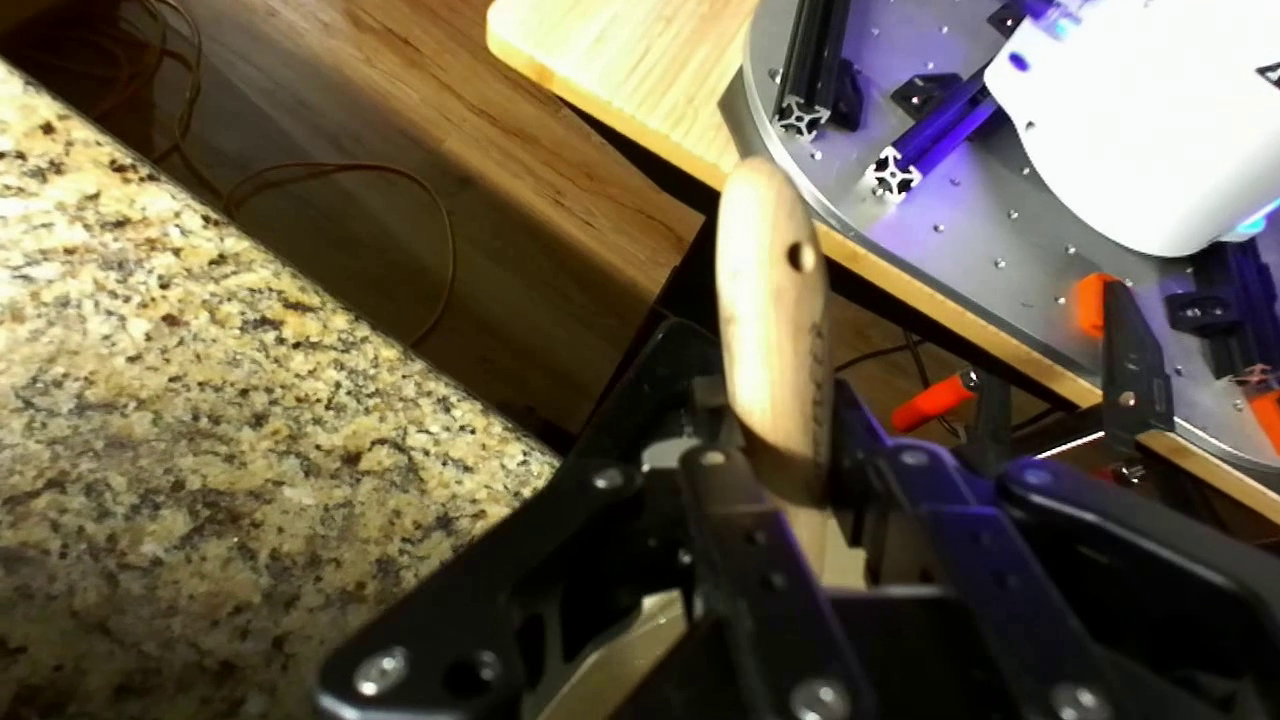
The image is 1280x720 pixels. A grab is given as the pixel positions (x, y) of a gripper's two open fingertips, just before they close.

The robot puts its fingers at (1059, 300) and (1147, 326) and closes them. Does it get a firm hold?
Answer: Yes

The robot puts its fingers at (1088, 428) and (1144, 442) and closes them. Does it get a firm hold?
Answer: Yes

